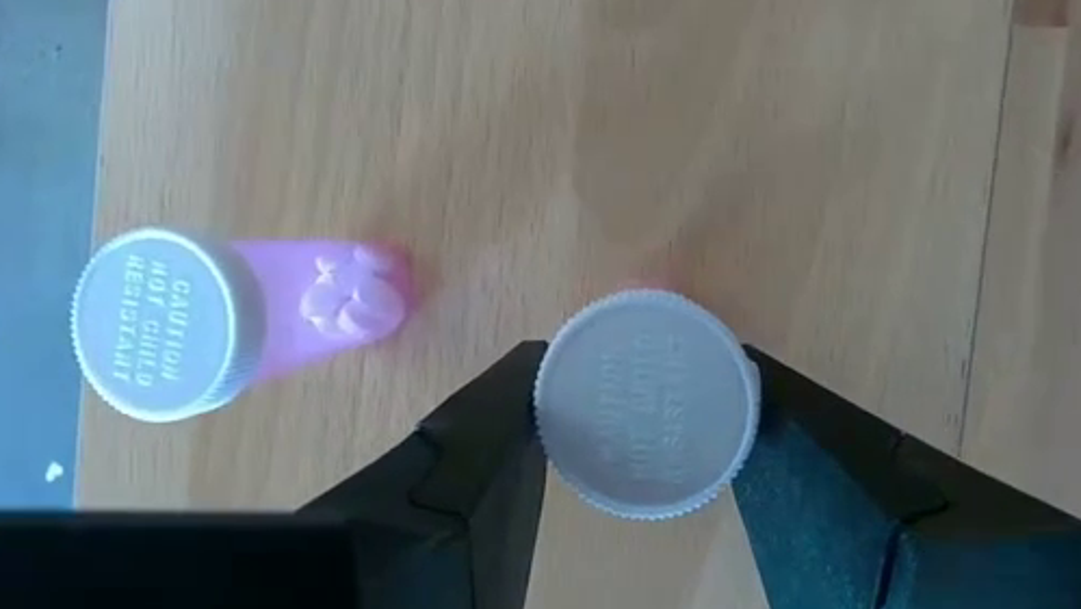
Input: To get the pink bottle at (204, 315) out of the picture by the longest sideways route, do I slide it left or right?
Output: right
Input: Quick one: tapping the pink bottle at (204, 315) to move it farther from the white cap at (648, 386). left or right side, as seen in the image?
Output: right
